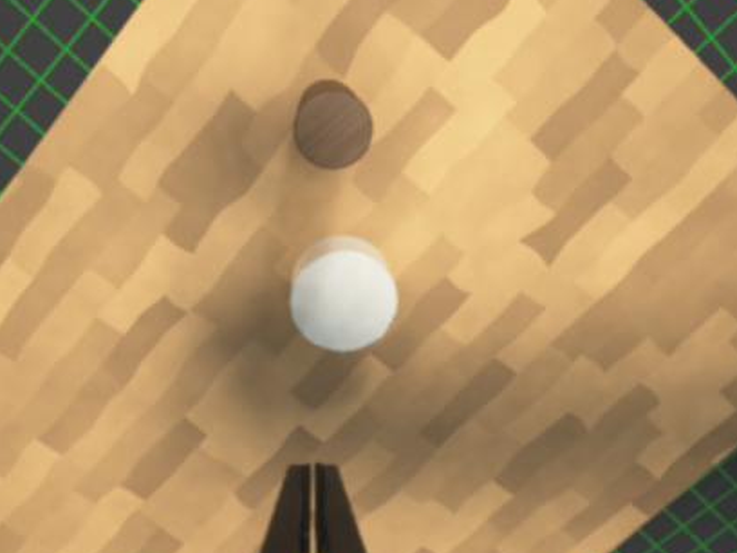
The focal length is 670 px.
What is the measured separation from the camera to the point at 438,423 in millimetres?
365

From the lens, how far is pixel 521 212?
0.330 meters

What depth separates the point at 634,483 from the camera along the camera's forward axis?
387mm

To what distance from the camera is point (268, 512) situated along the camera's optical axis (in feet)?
1.231

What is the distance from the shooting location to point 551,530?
0.393m

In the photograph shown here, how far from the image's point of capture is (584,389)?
365mm

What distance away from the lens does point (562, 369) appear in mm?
360

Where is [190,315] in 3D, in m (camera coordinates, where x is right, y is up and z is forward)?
(-0.091, -0.020, 0.334)

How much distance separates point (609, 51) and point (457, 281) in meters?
0.126

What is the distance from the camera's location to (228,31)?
292mm

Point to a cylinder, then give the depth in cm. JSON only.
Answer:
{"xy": [333, 125], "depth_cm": 22.8}

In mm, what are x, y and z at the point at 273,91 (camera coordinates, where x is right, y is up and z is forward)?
(-44, 85, 302)
